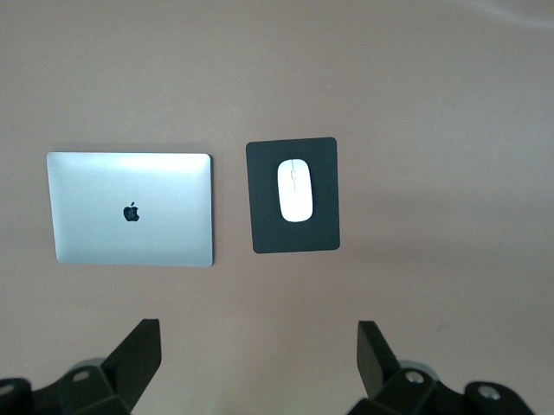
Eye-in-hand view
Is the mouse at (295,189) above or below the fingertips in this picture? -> above
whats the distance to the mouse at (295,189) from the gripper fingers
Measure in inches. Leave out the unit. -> 17.3
